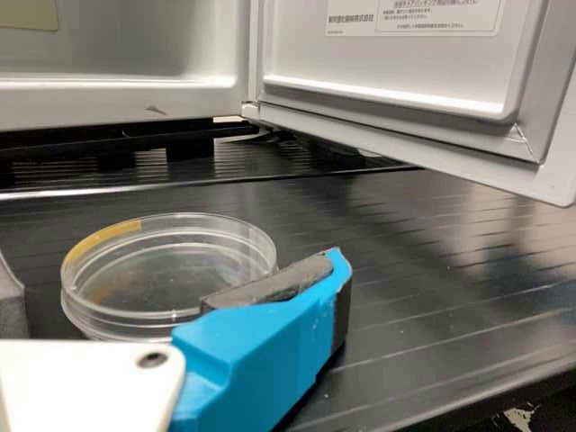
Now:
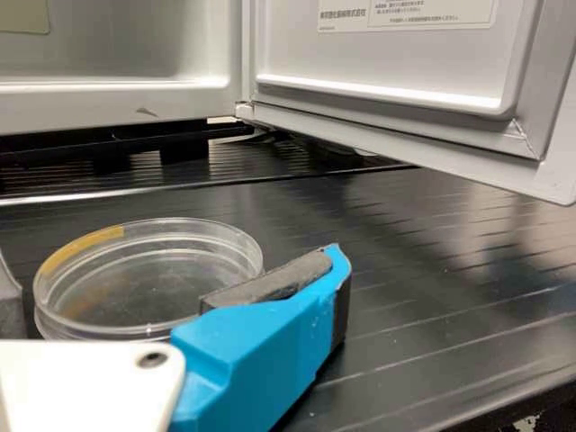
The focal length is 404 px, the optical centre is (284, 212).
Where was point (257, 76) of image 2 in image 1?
[264, 77]
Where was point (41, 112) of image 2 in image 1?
[54, 108]
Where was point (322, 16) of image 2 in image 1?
[330, 20]
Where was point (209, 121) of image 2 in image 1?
[215, 120]
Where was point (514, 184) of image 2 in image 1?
[513, 186]
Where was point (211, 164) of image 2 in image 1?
[217, 162]
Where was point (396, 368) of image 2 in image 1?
[400, 356]
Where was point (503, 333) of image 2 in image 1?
[501, 326]
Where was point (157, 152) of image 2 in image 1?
[164, 150]
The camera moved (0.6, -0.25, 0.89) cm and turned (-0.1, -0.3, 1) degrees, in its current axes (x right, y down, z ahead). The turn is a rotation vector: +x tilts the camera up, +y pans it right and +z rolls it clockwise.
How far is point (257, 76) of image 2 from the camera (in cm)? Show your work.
Match in image 1: (264, 77)
Lens distortion: small
Corrected for the turn = (264, 77) rotated by (0.1, 0.3, -1) degrees = (264, 77)
Disparity in x = 264 - 257 = 7 px, too small to triangulate
Depth ≈ 43.7 cm
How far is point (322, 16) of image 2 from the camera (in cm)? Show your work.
Match in image 1: (330, 20)
Lens distortion: small
Corrected for the turn = (330, 20) rotated by (0.1, 0.3, -1) degrees = (329, 18)
Disparity in x = 329 - 322 = 7 px, too small to triangulate
Depth ≈ 35.1 cm
